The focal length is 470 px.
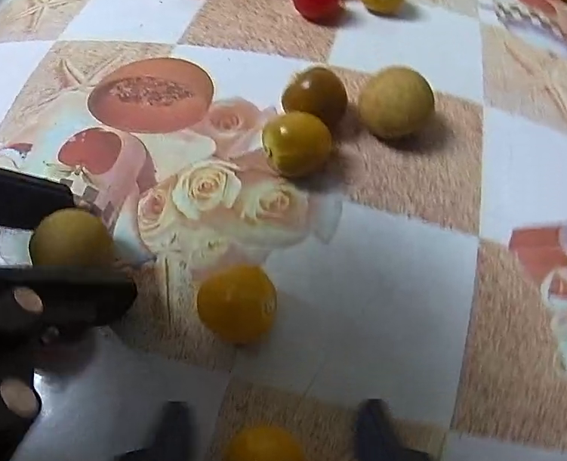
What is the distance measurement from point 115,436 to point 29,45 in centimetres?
19.3

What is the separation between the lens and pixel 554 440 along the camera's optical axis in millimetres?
115

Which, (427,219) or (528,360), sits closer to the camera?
(528,360)

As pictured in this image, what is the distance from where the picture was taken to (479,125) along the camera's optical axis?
0.170 m

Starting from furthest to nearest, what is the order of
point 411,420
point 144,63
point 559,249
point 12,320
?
point 144,63, point 559,249, point 411,420, point 12,320

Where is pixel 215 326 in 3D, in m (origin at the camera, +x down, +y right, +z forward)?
(0.026, -0.018, 0.122)

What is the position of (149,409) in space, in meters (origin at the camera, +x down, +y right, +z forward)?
(0.050, -0.039, 0.122)

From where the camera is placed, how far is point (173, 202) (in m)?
0.153

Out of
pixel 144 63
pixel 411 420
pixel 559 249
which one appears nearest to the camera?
pixel 411 420

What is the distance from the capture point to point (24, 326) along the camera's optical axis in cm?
7.9

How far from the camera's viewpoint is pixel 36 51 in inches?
7.73

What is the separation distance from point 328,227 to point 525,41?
6.05 inches

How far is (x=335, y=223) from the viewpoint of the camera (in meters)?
0.149

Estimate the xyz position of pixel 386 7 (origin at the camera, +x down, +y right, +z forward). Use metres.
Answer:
(-0.104, 0.047, 0.194)

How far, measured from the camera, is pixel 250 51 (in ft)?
0.614

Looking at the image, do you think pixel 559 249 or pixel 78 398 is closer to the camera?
pixel 78 398

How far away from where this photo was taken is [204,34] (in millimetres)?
193

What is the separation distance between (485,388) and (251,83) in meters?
0.138

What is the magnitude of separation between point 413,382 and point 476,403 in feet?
0.070

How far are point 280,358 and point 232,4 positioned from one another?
0.165 m

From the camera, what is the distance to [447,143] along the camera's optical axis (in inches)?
6.49

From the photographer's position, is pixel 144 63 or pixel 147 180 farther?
pixel 144 63
